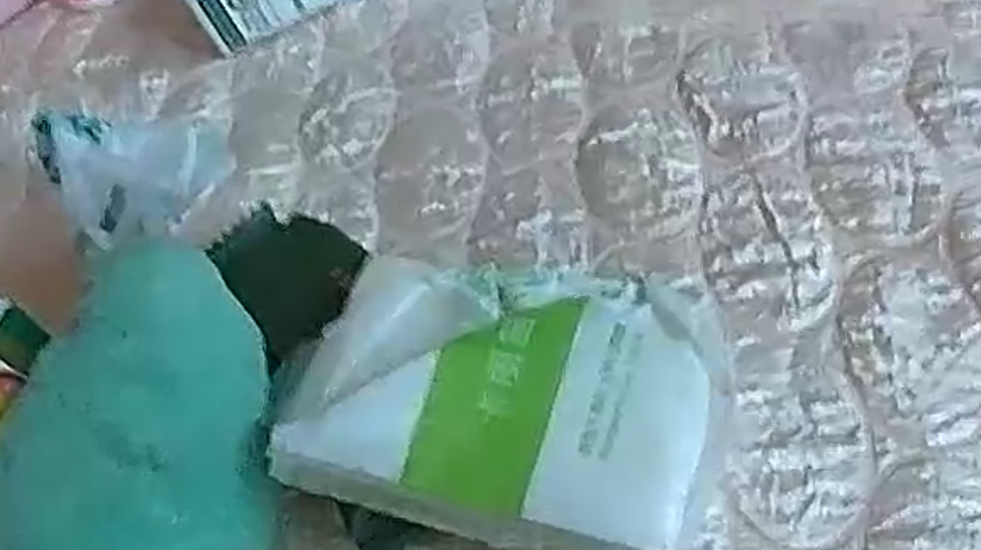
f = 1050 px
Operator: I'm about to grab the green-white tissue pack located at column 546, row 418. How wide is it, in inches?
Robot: 2.1
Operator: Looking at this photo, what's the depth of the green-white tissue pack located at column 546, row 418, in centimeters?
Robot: 18.6
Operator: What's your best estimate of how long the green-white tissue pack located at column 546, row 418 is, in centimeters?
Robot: 7.8
